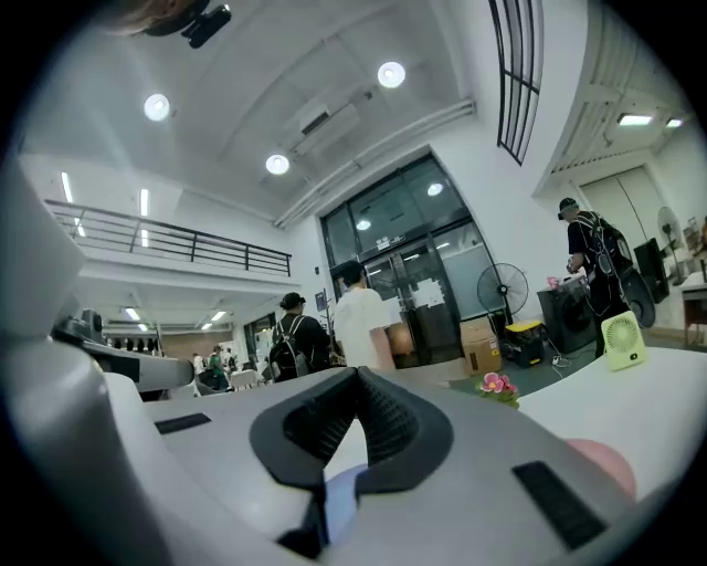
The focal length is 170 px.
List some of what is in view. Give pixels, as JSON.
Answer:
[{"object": "pink plate", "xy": [602, 465]}, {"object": "blue plate", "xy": [344, 488]}]

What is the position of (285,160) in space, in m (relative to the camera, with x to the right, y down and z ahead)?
(-1.867, -3.239, 3.514)

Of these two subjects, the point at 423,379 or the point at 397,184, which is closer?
the point at 423,379

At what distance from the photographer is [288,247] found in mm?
5543

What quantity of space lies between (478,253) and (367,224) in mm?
2896

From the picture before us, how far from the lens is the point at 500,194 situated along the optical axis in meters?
2.52

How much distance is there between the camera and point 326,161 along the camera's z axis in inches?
173.22

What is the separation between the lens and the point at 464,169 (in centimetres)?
289.8

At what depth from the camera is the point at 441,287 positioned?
3332mm

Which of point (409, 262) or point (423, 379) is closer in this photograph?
point (423, 379)

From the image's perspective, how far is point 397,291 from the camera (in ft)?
12.64

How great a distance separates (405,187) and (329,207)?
94.24 inches

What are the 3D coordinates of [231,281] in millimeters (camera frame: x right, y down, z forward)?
(-2906, -133, 3314)

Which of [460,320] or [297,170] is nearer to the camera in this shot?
[460,320]

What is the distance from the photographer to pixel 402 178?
13.101 feet

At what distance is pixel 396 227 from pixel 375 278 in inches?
54.94

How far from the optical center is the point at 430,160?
11.952 feet

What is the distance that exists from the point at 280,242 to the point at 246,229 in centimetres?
119.4
